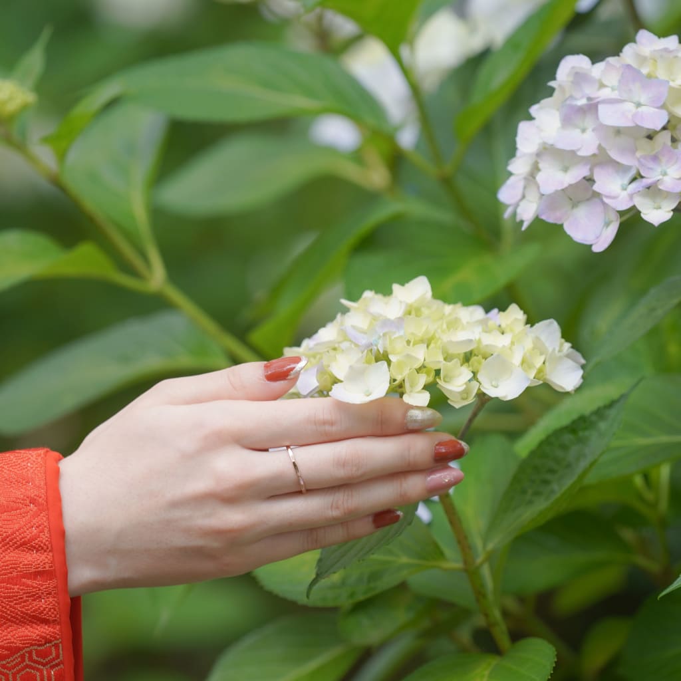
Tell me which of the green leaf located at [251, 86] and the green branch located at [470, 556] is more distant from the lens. the green leaf
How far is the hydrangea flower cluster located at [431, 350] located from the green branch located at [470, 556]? about 11 cm
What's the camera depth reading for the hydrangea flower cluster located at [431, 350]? about 49 cm
